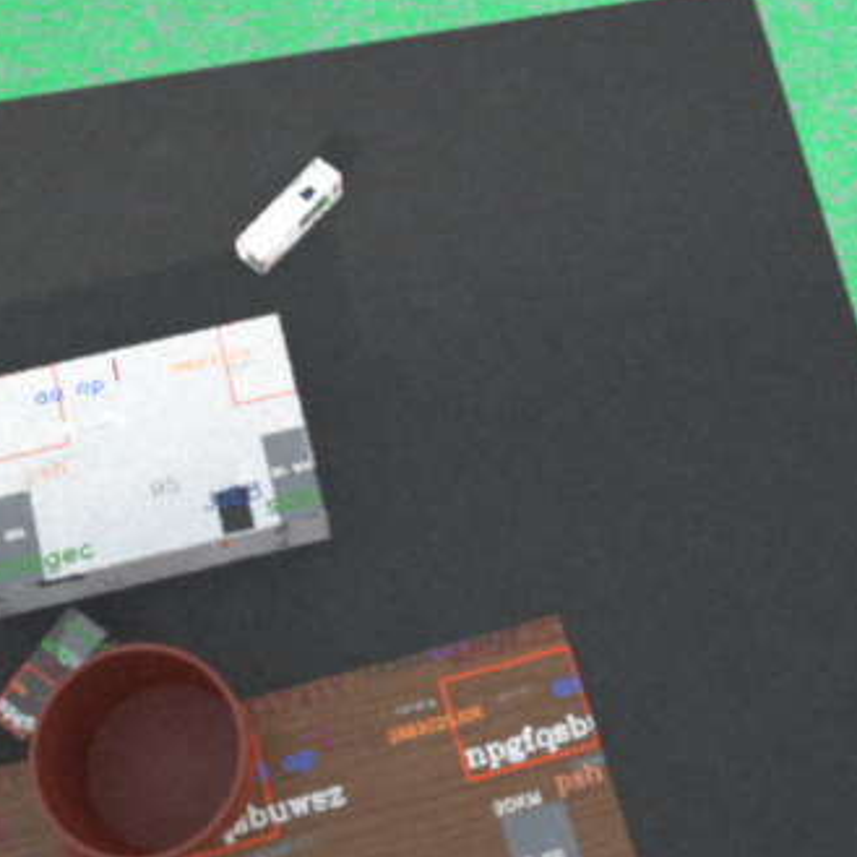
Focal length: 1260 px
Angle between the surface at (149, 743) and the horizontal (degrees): 0
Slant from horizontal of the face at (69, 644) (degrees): 0
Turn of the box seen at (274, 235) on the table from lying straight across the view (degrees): 50
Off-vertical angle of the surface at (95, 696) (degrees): 2
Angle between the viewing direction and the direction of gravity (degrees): 19
